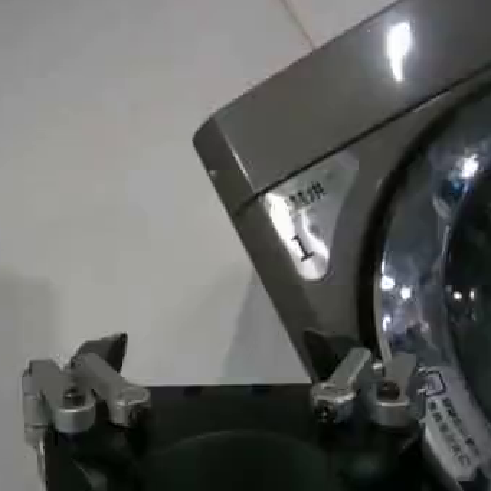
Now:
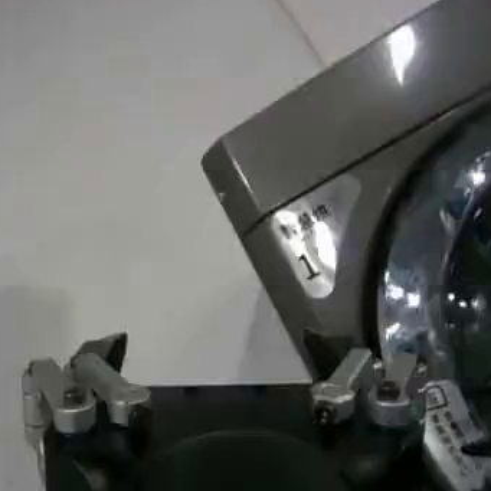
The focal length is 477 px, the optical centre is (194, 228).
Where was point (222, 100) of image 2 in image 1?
[215, 89]
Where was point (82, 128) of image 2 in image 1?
[72, 115]
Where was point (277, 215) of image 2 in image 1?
[270, 193]
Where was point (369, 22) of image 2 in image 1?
[364, 13]
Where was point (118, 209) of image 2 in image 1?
[107, 197]
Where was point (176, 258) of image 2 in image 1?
[165, 247]
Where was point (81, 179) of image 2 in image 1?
[70, 166]
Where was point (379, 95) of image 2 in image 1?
[373, 74]
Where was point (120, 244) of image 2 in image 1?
[108, 232]
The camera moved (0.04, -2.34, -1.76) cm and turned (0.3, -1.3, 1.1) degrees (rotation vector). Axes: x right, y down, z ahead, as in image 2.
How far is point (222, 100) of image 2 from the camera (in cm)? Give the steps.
Same point in image 1: (215, 89)
Lens distortion: small
Corrected for the turn = (215, 89) rotated by (-0.3, 1.3, -1.1) degrees = (223, 91)
Shift in y = 91 - 100 = -9 px, too small to triangulate
Estimated depth: about 149.3 cm
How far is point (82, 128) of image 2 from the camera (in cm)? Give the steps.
Same point in image 1: (72, 115)
Lens distortion: small
Corrected for the turn = (72, 115) rotated by (-0.3, 1.3, -1.1) degrees = (82, 120)
Shift in y = 120 - 128 = -8 px, too small to triangulate
Estimated depth: about 163.7 cm
